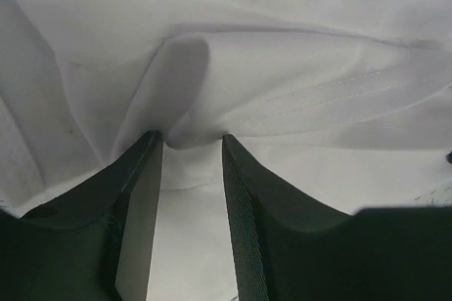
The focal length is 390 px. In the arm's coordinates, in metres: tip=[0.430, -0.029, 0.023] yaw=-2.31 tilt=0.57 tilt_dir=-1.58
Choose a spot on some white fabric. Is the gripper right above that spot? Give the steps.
White fabric: at (292, 3)
Going straight down, the gripper lands at: (184, 135)
Error right in the picture ~ 0.046 m
Error up in the picture ~ 0.047 m
Picture right, in the arm's axes = (cos(yaw), sin(yaw)) = (cos(-2.31), sin(-2.31)) = (-0.674, -0.739)
Picture up, in the arm's axes = (-sin(yaw), cos(yaw)) = (0.739, -0.674)
Move = error right * picture right + error up * picture up = 0.046 * (-0.674, -0.739) + 0.047 * (0.739, -0.674) = (0.004, -0.066) m
Goal = tip + move = (0.430, -0.029) + (0.004, -0.066) = (0.434, -0.095) m
Length of the move = sqrt(0.004**2 + (-0.066)**2) = 0.066 m
Lined up (within 0.02 m)? 0.066 >= 0.02, so no
